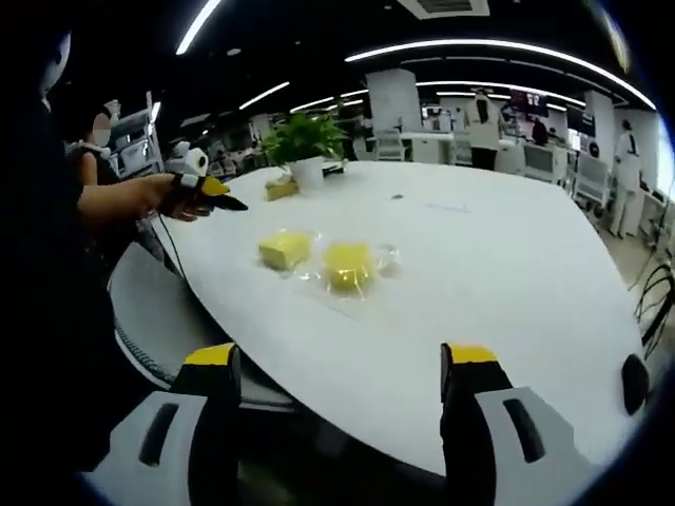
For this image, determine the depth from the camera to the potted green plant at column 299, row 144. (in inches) 31.9 in
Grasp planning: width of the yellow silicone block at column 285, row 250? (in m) 0.104 m
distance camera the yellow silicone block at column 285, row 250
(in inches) 16.2 in
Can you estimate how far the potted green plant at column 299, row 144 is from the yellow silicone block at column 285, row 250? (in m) 0.582 m
